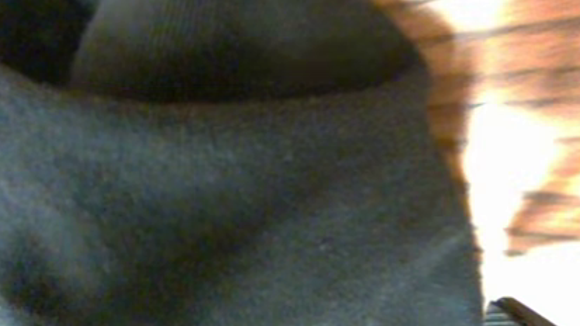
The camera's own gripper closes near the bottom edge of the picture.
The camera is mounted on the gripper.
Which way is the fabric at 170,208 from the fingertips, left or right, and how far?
Left by 2.9 centimeters.
